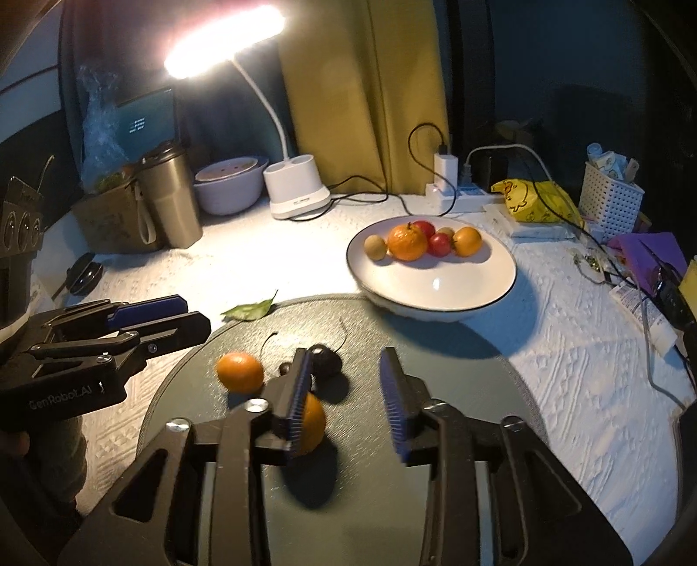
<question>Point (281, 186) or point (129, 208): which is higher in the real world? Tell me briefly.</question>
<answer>Point (129, 208) is higher.</answer>
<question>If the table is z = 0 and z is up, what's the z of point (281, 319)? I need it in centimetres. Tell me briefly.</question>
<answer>It's 0.0 cm up.</answer>
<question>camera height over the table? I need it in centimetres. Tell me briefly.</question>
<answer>It's 18.0 cm up.</answer>
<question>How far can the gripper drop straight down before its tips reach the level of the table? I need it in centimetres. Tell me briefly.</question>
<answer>I'd estimate 6.9 cm.</answer>
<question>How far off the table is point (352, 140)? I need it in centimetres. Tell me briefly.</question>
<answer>It's 10.4 cm up.</answer>
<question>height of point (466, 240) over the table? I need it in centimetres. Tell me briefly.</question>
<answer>Its height is 2.9 cm.</answer>
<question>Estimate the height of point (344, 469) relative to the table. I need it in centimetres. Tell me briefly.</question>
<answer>It's 0.0 cm up.</answer>
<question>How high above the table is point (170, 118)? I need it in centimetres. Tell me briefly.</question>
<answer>Its height is 22.4 cm.</answer>
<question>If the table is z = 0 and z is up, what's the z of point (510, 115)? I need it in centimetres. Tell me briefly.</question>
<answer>Its height is 16.4 cm.</answer>
